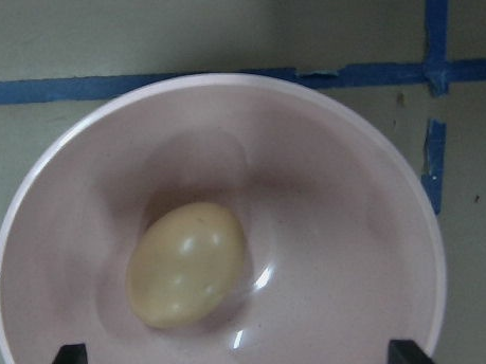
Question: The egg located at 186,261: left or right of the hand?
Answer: The answer is left.

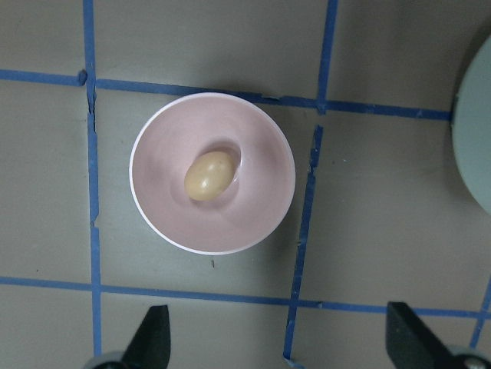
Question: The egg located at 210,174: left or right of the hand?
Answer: The answer is left.

